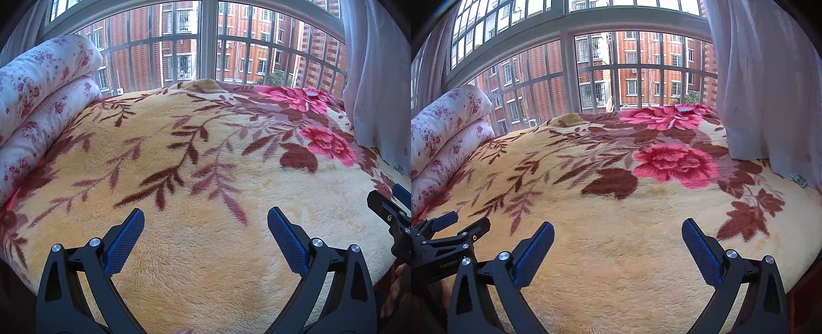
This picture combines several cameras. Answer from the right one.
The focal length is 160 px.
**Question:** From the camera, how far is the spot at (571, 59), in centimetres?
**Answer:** ~47.8 cm

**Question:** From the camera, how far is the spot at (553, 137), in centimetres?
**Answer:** ~48.8 cm

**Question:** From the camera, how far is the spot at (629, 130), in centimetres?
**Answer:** ~49.2 cm

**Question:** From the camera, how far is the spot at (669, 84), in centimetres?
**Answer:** ~64.0 cm

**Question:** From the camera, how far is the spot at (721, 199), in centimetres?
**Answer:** ~23.8 cm

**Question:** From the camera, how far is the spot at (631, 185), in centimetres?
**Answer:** ~29.2 cm

